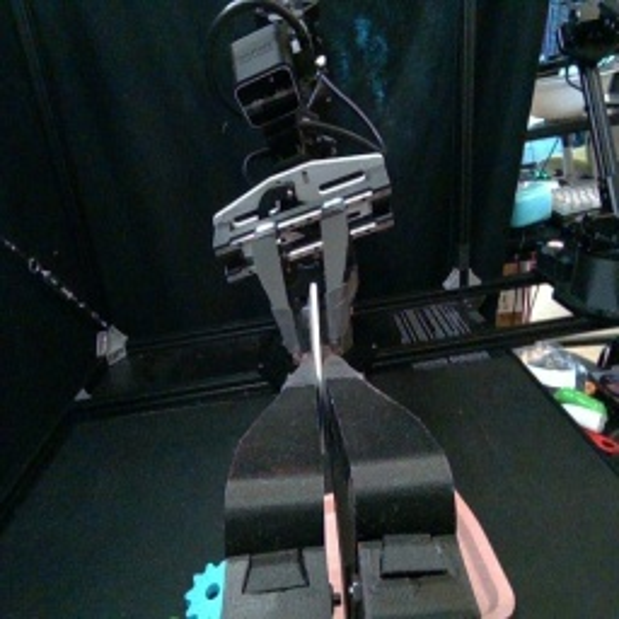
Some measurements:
The depth of the spot at pixel (286, 569) is 73 millimeters.
The depth of the spot at pixel (380, 554) is 72 millimeters.
The depth of the spot at pixel (284, 576) is 73 millimeters.
The depth of the spot at pixel (397, 511) is 72 millimeters.
Between the spot at pixel (397, 511) and the spot at pixel (286, 569), the distance is 23 millimeters.
A string stretched from the spot at pixel (284, 576) to the spot at pixel (380, 554) would measure 19 millimeters.
